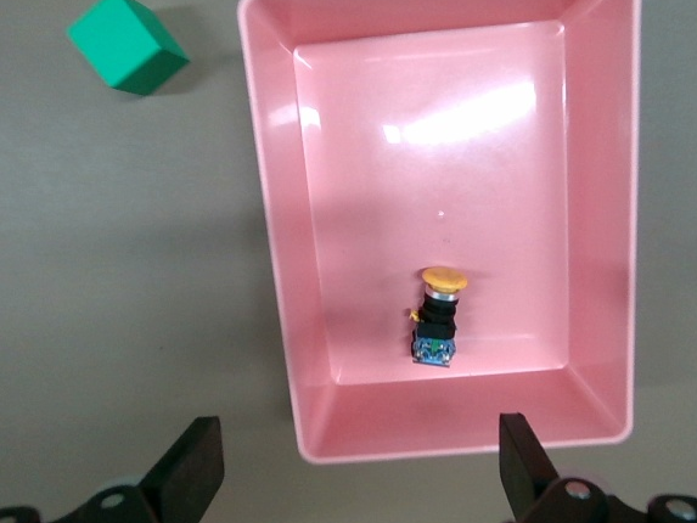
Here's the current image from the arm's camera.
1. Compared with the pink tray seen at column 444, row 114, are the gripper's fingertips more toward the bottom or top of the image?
bottom
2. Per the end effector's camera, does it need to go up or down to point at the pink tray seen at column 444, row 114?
up
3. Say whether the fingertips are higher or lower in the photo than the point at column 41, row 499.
higher
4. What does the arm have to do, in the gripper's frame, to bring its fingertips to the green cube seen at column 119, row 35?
left 18 cm / up 19 cm / forward 20 cm
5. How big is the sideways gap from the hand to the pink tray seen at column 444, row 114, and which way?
right 6 cm
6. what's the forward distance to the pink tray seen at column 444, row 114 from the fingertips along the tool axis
24 cm
